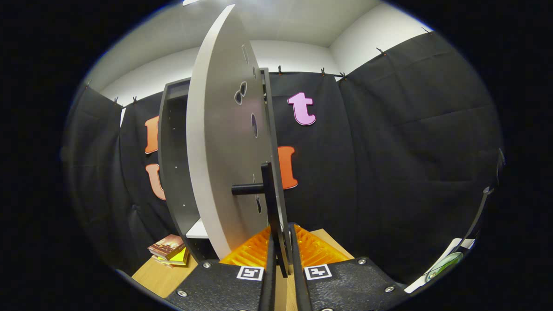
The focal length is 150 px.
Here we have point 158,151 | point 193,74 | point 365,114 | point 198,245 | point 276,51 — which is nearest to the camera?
point 193,74

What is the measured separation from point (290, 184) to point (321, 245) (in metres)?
0.83

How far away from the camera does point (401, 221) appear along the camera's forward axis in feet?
1.91

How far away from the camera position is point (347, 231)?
0.90 meters

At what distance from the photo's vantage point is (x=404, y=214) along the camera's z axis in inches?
22.83

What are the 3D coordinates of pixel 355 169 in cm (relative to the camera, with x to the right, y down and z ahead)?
(54.0, 10.9, 94.4)

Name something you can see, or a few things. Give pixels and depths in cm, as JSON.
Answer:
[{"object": "tall grey wooden shoe cabinet", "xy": [174, 166], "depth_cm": 45.3}]

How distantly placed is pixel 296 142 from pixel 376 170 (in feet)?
1.82

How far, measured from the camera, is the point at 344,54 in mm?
1168

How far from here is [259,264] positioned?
0.237 feet

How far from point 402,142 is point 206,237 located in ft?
3.44

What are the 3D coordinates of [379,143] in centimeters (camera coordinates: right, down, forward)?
(63.2, -9.2, 79.0)

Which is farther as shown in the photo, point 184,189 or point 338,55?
point 338,55

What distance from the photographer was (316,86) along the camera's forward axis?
97.6cm

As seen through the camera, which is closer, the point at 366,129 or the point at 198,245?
the point at 198,245

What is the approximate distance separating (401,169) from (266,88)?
82.6 cm

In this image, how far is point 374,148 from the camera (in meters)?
0.82

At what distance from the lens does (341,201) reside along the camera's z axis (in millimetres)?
916
